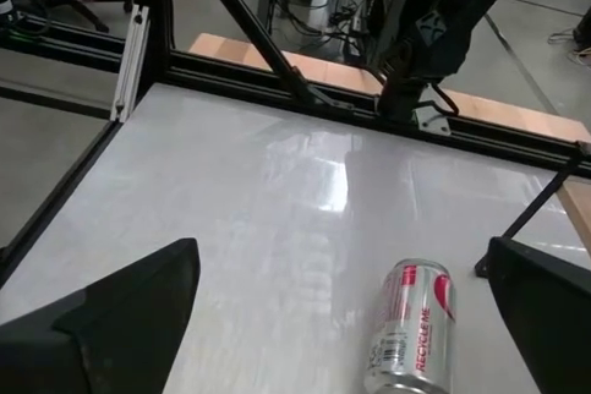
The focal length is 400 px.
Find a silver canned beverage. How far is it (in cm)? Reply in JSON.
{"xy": [408, 381], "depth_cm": 27.8}
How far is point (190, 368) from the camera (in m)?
0.312
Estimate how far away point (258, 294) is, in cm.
37.0
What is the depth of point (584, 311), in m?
0.074
